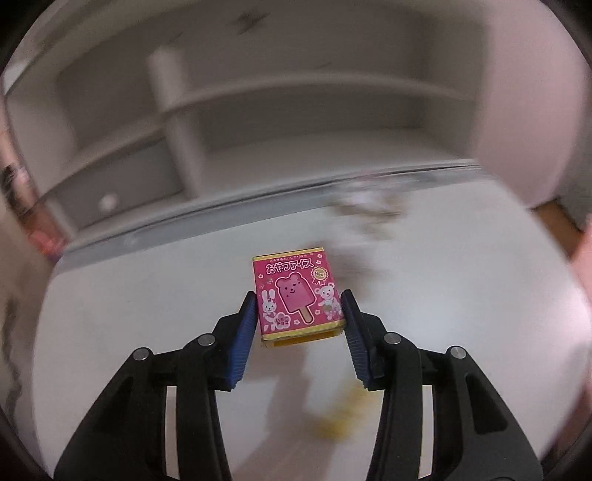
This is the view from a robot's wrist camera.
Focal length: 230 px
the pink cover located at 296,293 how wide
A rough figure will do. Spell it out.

forty millimetres

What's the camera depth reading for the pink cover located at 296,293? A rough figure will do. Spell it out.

one hundred fifteen millimetres

